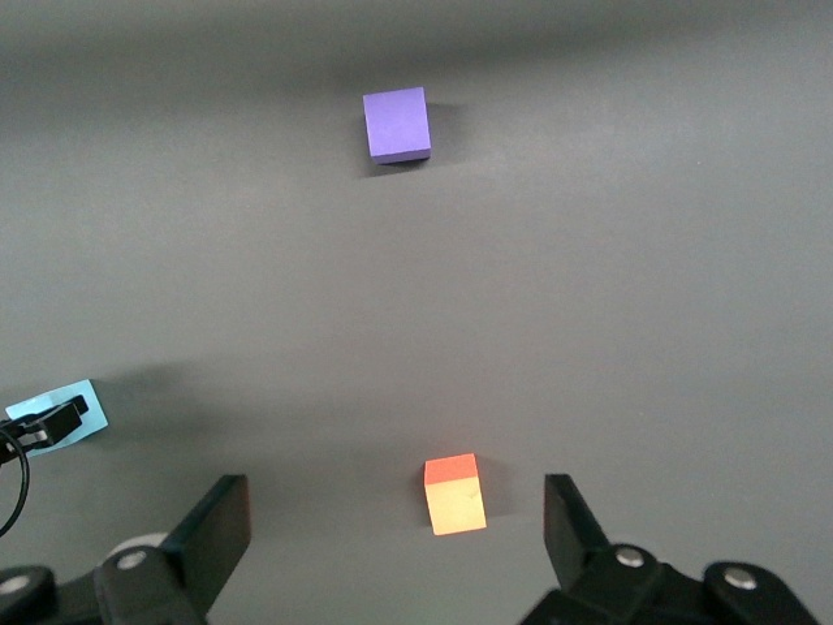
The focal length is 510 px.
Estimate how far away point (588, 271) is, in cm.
58.0
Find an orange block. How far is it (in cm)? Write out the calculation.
Pixel: (452, 482)
Edge pixels: (447, 457), (459, 531)
Size in the image = sqrt((459 - 447)^2 + (531 - 457)^2) = 75 px
Physical size ≈ 8.5 cm
Depth = focal length * physical size / size in the image = 510 * 8.5 / 75 = 57.8 cm
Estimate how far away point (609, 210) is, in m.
0.57
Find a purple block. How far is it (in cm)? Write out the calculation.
Pixel: (395, 113)
Edge pixels: (392, 92), (402, 160)
Size in the image = sqrt((402 - 392)^2 + (160 - 92)^2) = 69 px
Physical size ≈ 6.7 cm
Depth = focal length * physical size / size in the image = 510 * 6.7 / 69 = 49.5 cm
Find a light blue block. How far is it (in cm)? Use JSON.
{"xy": [94, 419], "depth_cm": 60.5}
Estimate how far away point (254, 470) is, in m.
0.63
